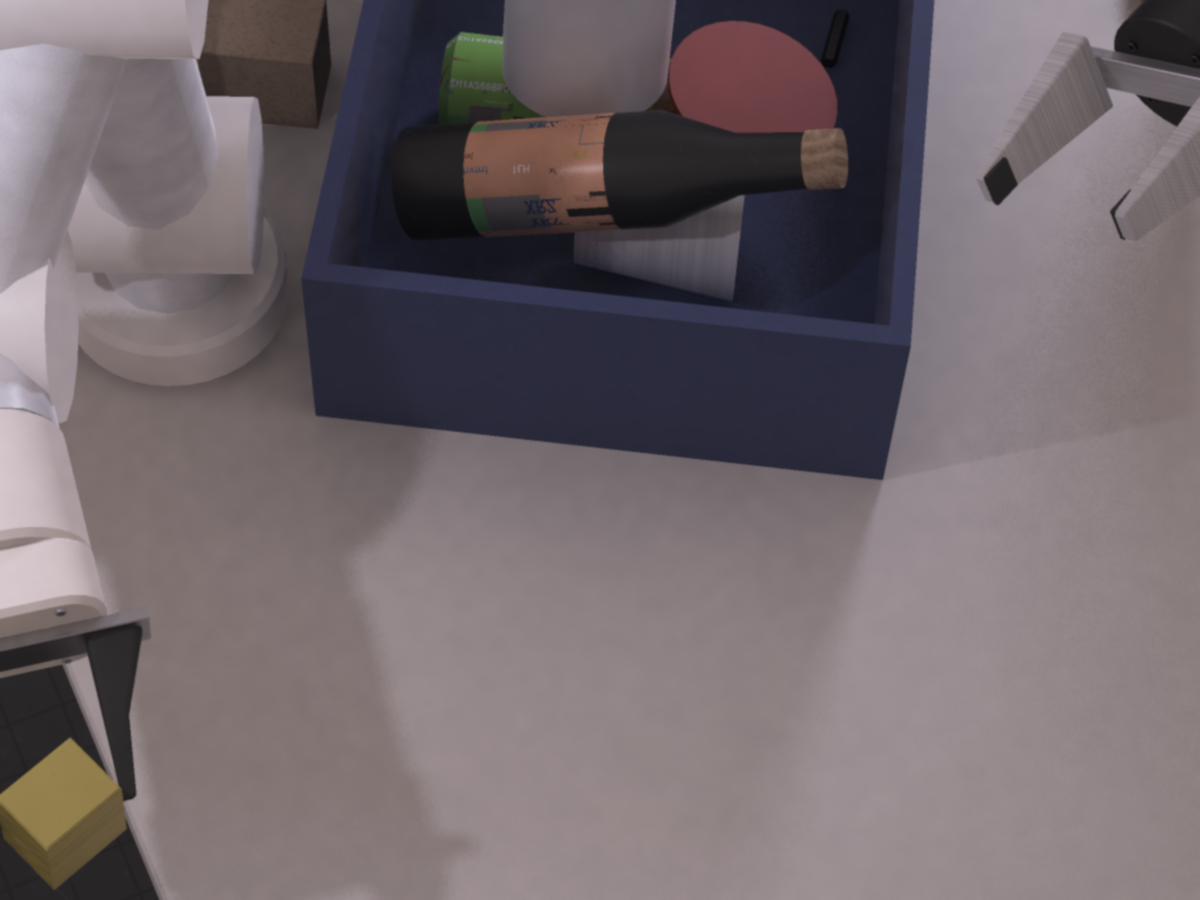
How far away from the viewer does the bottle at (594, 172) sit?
1.39 metres.
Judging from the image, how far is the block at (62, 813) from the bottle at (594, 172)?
Best guess: 0.46 metres.
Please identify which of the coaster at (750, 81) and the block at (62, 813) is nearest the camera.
The block, by the look of it.
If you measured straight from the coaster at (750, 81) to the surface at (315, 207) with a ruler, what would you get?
Approximately 0.25 metres.
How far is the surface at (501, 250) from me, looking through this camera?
About 1.51 metres from the camera.
